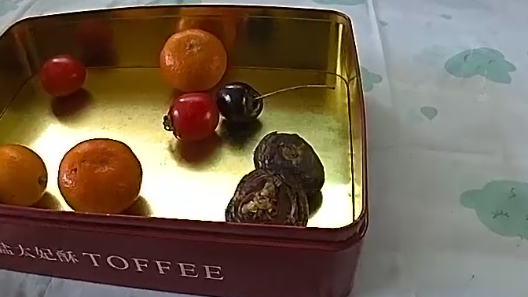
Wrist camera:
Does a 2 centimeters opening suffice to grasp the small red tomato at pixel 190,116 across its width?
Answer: no
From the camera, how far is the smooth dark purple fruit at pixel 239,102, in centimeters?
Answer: around 27.3 centimeters
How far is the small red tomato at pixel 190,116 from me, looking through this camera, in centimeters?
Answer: around 26.7 centimeters
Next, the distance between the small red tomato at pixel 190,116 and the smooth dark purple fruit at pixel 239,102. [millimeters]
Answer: around 30 millimeters
